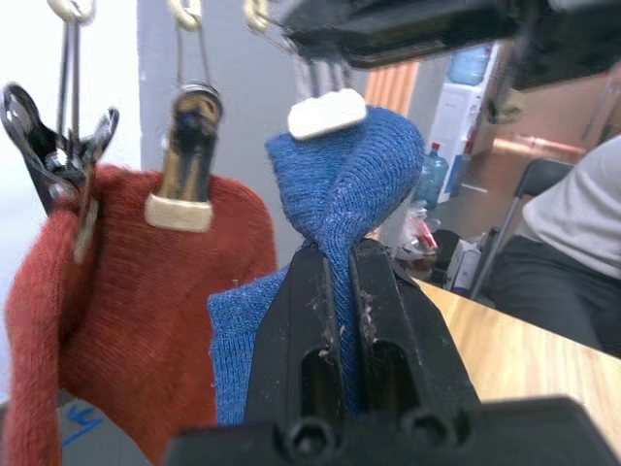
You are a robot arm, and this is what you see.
Input: depth from camera for the spot at pixel (261,418)
Tell me briefly.
Output: I'd say 6 cm.
Input: What depth does the camera see the spot at pixel (537,177) at? Tell me briefly.
Output: It's about 104 cm away.
Input: Tell me the distance from the camera to the spot at pixel (332,316). Tell me briefly.
Output: It's roughly 7 cm from the lens.
Input: How far away does the spot at pixel (309,206) sit from the point where this was shot? Tell me briefly.
Output: That's 10 cm.
Input: Looking at this photo, what's the depth of the spot at pixel (389,132)? Tell me briefly.
Output: About 10 cm from the camera.
Input: How far is the spot at pixel (525,88) from where the picture was taken? Tell me briefly.
Output: Around 13 cm.
